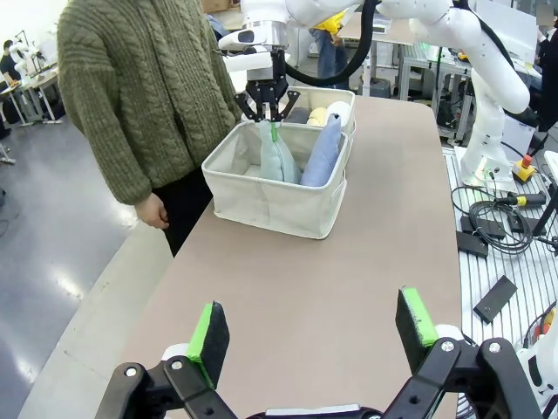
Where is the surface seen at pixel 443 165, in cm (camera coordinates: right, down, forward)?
(47.4, -13.8, 81.7)

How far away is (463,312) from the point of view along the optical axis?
0.65 meters

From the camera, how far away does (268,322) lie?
0.54m

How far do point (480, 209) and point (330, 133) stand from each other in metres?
0.59

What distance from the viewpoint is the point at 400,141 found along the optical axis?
908 millimetres

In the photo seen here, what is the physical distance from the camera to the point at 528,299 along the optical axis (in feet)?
2.07

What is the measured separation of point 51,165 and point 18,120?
2.41m

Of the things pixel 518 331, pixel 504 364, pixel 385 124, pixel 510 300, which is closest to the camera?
pixel 504 364

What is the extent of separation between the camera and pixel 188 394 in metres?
0.08

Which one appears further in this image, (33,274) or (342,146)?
(33,274)

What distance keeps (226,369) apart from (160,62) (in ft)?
2.15

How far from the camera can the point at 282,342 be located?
511 millimetres

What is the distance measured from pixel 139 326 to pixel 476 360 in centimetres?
59.1

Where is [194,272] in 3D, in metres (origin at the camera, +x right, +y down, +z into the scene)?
(-0.171, 0.121, 0.629)

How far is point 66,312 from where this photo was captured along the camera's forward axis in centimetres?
154.3

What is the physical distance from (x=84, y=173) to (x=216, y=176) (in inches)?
102.30

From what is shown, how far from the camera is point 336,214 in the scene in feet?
2.31

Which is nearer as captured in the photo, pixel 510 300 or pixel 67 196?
pixel 510 300

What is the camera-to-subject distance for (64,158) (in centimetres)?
285.9

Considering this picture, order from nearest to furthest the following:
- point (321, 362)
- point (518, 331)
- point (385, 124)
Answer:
point (321, 362) < point (518, 331) < point (385, 124)

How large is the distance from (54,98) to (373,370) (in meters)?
5.03

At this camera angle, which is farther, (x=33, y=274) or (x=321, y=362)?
(x=33, y=274)

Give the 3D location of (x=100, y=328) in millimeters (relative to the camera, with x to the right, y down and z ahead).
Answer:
(-956, 620, 1446)
